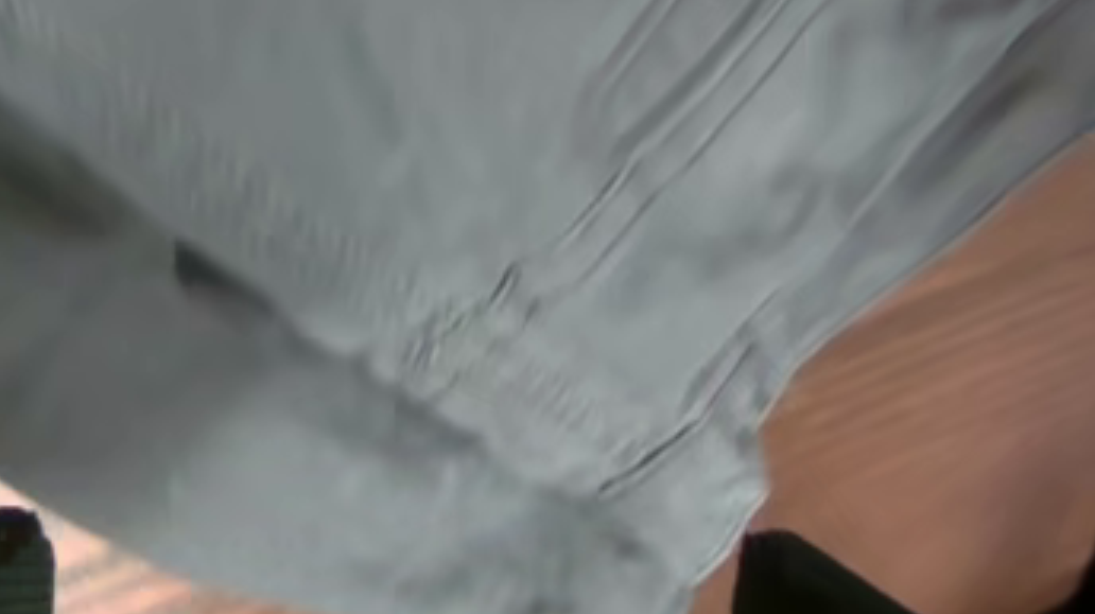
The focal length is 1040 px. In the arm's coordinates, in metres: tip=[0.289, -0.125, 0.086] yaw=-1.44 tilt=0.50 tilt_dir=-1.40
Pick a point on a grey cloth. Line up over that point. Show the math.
Grey cloth: pixel (399, 17)
Spot straight below the gripper: (111, 179)
Gap right in the image ~ 0.055 m
Gap up in the image ~ 0.021 m
Image right, in the arm's axes = (cos(yaw), sin(yaw)) = (cos(-1.44), sin(-1.44)) = (0.130, -0.991)
Image up, in the arm's axes = (-sin(yaw), cos(yaw)) = (0.991, 0.130)
Move = gap right * image right + gap up * image up = 0.055 * (0.130, -0.991) + 0.021 * (0.991, 0.130) = (0.028, -0.052) m
Goal = tip + move = (0.289, -0.125) + (0.028, -0.052) = (0.317, -0.177) m
Length of the move = sqrt(0.028**2 + (-0.052)**2) = 0.059 m
Lined up already (within 0.02 m)? 0.059 >= 0.02, so no
